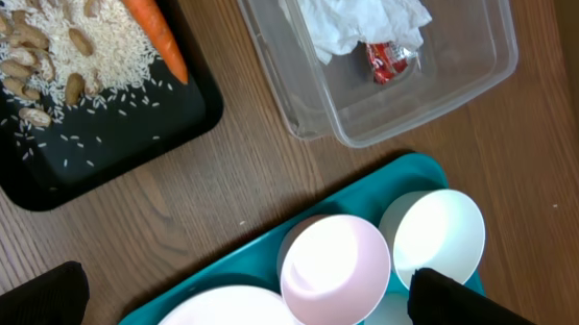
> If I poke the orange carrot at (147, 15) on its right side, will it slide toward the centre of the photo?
no
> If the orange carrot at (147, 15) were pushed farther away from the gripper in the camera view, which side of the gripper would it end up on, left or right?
left
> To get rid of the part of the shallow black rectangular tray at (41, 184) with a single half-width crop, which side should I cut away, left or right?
left
